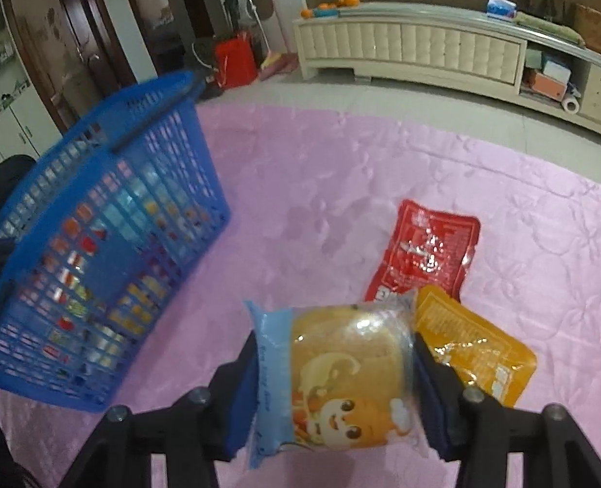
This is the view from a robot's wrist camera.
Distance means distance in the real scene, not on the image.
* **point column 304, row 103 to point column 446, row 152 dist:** 122.1 cm
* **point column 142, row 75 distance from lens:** 230.0 cm
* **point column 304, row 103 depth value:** 131.5 cm
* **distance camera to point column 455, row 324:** 14.6 cm
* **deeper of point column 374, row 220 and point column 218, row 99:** point column 218, row 99
